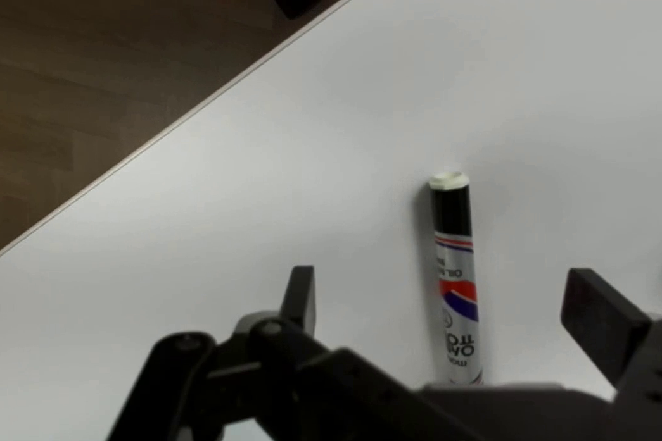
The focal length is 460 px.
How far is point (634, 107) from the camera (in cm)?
18.4
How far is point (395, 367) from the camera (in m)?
0.23
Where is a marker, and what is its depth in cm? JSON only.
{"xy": [446, 182], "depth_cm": 18.8}
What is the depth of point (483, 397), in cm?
9.4
